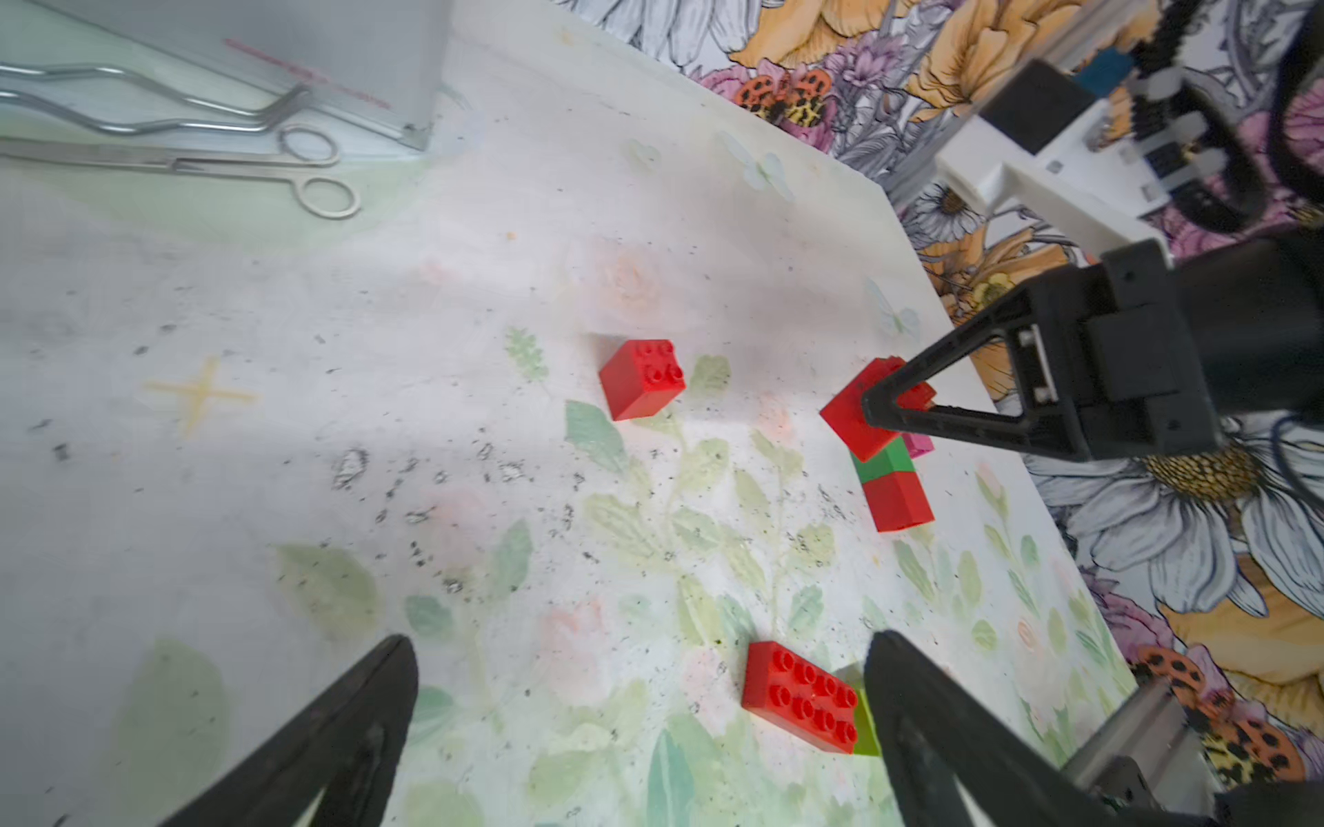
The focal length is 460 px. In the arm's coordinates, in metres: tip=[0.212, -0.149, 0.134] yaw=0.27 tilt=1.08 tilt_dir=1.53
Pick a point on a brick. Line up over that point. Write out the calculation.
Brick: at (641, 374)
Spot straight below the gripper: (488, 676)
Gap right in the image ≈ 0.052 m
Gap up in the image ≈ 0.138 m
Image right, in the arm's axes = (cos(yaw), sin(yaw)) = (cos(0.27), sin(0.27)) = (0.964, 0.267)
Image up, in the arm's axes = (-sin(yaw), cos(yaw)) = (-0.267, 0.964)
Move = gap right × image right + gap up × image up = 0.052 × (0.964, 0.267) + 0.138 × (-0.267, 0.964) = (0.013, 0.147) m
New position = tip + move = (0.212, -0.149) + (0.013, 0.147) = (0.225, -0.002) m
Distance to move = √(0.013² + 0.147²) = 0.148 m
Lined up before moving (within 0.02 m)? 0.148 ≥ 0.02, so no
